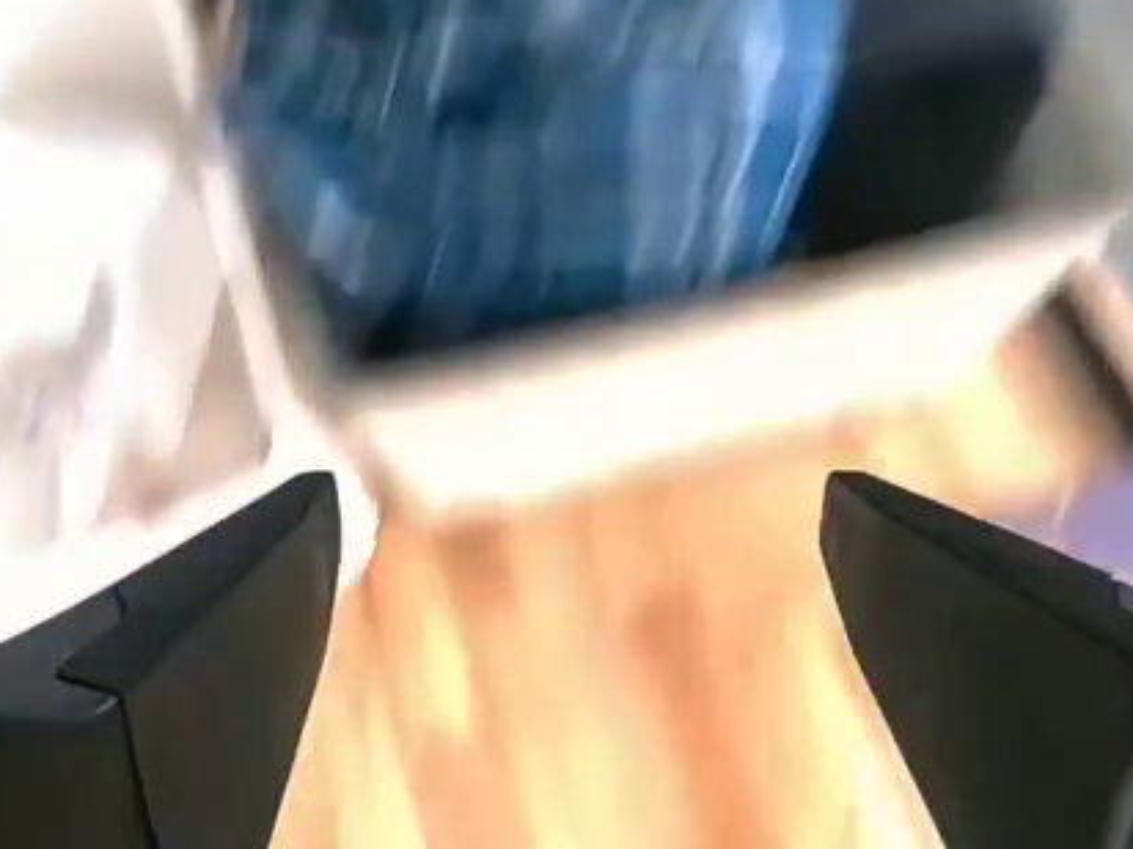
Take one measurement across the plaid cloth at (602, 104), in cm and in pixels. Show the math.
True size ≈ 21.1 cm
Opposite edges: (229, 104), (829, 104)
Apparent size = 829 − 229 = 600 px
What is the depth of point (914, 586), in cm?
8.6
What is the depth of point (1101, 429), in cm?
46.9
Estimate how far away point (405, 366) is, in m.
0.304
